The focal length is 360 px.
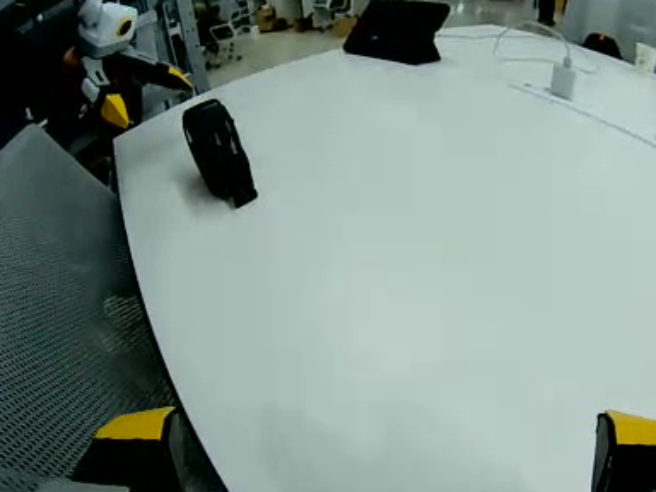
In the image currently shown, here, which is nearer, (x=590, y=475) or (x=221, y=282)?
(x=590, y=475)

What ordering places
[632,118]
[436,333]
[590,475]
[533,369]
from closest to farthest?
1. [590,475]
2. [533,369]
3. [436,333]
4. [632,118]

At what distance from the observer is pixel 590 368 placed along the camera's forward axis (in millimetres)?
163

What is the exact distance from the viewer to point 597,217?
0.244 metres

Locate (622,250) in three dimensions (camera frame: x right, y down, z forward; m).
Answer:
(0.228, 0.005, 0.214)

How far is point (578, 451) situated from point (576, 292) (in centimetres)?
11.1

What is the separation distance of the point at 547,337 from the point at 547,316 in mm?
15

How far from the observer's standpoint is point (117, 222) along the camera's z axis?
398 mm

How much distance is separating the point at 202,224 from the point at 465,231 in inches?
8.90

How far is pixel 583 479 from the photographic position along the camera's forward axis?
12.1cm

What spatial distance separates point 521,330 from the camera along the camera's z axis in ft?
0.632

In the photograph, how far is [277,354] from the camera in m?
0.214

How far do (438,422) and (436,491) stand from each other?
0.038m

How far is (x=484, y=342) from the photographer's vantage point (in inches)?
7.62

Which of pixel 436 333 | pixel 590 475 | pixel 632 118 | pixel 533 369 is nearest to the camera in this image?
pixel 590 475

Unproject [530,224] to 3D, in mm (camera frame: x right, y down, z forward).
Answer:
(158, -16, 252)

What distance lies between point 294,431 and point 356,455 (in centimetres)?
3.6

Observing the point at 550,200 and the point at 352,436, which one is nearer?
the point at 352,436

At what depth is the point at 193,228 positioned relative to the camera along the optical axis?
1.036 ft

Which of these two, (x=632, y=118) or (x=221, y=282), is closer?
(x=221, y=282)

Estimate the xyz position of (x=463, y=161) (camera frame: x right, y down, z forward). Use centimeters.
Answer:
(12.9, -8.2, 32.4)

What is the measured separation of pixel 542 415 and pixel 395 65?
22.11 inches

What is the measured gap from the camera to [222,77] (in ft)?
9.757
